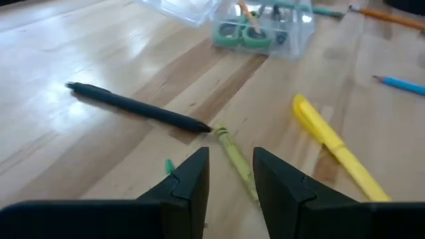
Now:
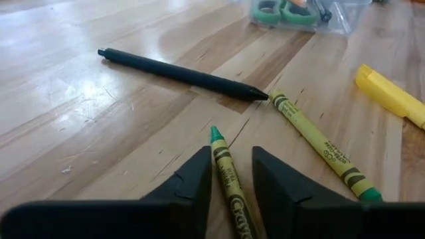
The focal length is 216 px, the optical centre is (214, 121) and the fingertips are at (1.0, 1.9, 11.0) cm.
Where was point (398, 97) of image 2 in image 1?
[318, 125]
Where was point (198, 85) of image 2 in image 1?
[154, 117]
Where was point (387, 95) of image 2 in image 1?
[310, 123]
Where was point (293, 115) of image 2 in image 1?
[228, 148]
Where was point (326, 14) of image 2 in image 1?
[281, 39]
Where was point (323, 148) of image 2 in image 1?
[246, 179]
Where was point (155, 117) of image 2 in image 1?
[116, 149]
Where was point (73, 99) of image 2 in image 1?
[45, 133]
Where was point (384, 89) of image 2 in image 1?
[309, 117]
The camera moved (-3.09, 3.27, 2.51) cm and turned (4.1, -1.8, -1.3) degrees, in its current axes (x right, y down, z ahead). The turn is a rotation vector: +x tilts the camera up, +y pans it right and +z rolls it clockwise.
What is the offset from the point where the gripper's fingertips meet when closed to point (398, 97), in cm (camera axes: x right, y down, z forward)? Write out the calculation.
Match in image 1: (318, 125)
Lens distortion: small
Corrected for the turn = (318, 125) rotated by (-4.1, 1.8, 1.3) degrees = (327, 143)
Disparity in x = 327 - 398 = -71 px
Pixels from centre = 327 - 214 = 113 px
Depth = (focal length * move right - pixels from centre * move ahead) / disparity = (216 * (-3.09) - 113 * 2.51) / (-71) = (-667.44 - 283.63) / (-71) = -951.07 / (-71) = 13.4 cm
Right of the camera ~ 11.6 cm
Down from the camera ~ -1.5 cm
Offset = (right, down, depth) - fingertips = (11.6, -1.5, 13.4) - (1.0, 1.9, 11.0) = (10.6, -3.4, 2.4) cm
Between the fingers? no
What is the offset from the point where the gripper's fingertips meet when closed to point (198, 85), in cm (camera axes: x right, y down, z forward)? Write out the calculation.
Match in image 1: (154, 117)
Lens distortion: small
Corrected for the turn = (154, 117) rotated by (-4.1, 1.8, 1.3) degrees = (161, 131)
Disparity in y = 131 - 85 = 46 px
Pixels from centre = 131 - 121 = 10 px
Depth = (focal length * move down - pixels from centre * move ahead) / disparity = (216 * 3.27 - 10 * 2.51) / 46 = (706.32 - 25.1) / 46 = 681.22 / 46 = 14.8 cm
Right of the camera = (x - centre x) * depth / focal length = (198 - 214) * 14.8 / 216 = -1.1 cm
Down from the camera = (y - centre y) * depth / focal length = (85 - 121) * 14.8 / 216 = -2.5 cm
Offset = (right, down, depth) - fingertips = (-1.1, -2.5, 14.8) - (1.0, 1.9, 11.0) = (-2.1, -4.4, 3.8) cm
Between the fingers? no
